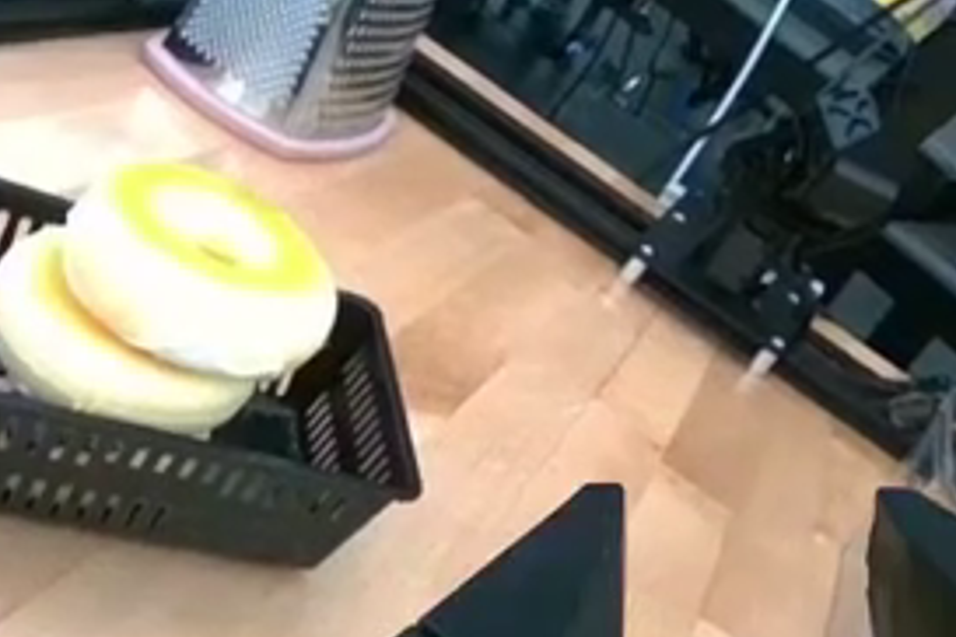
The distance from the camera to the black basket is 35cm.
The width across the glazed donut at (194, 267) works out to 8cm.
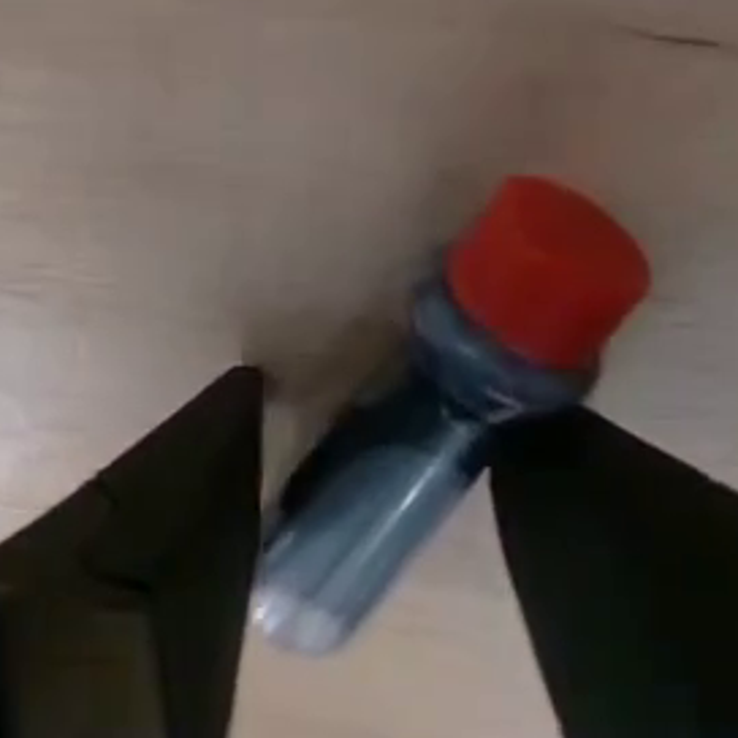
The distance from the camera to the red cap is 8cm.
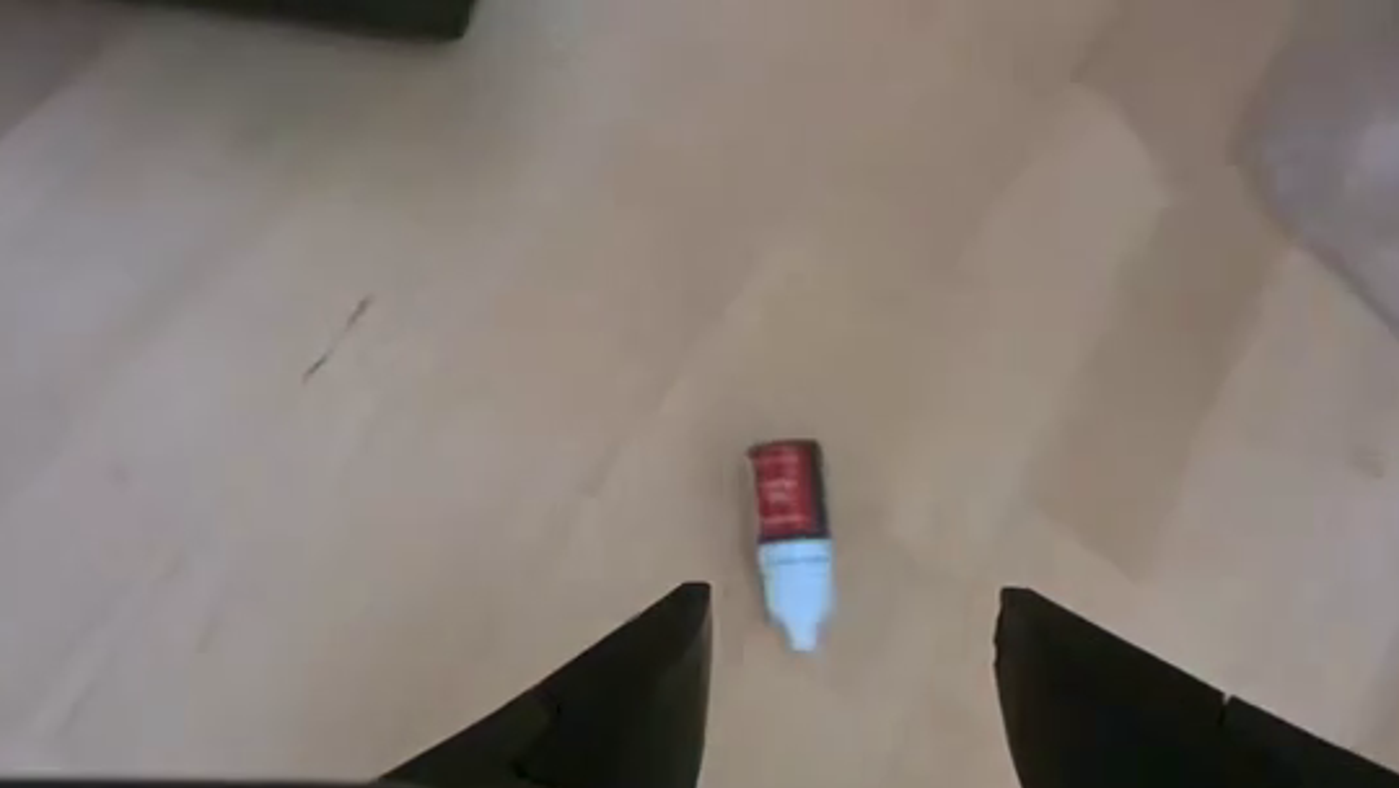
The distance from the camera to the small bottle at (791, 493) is 20cm.
